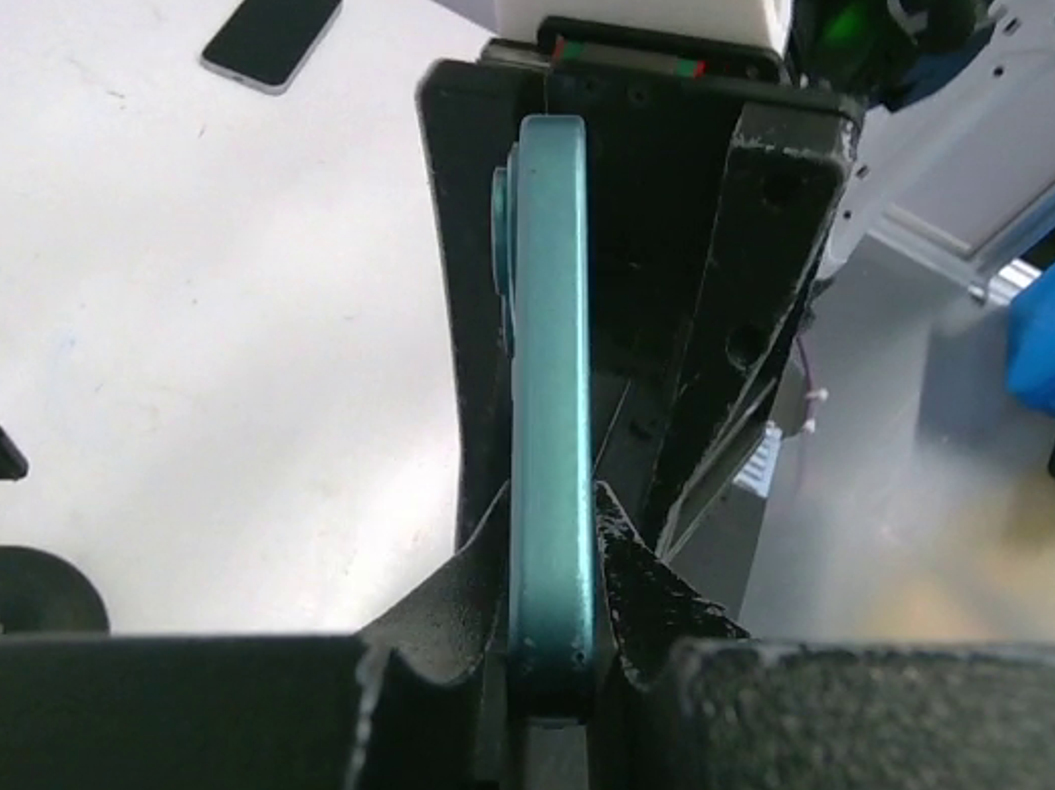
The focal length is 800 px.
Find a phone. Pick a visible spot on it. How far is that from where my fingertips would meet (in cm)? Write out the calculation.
Where the fingertips would meet: at (559, 496), depth ≈ 14.9 cm
Phone: at (269, 37), depth ≈ 66.4 cm
Forward = object depth − fingertip depth = 66.4 − 14.9 = 51.5 cm
Right of the fingertips ≈ -25.0 cm
Down from the fingertips ≈ -32.7 cm
Total distance = √(forward² + right² + down²) = √(51.5² + (-25.0)² + (-32.7)²) = 65.9 cm
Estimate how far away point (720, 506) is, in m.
0.582
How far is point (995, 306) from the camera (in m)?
0.807
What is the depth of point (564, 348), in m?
0.102
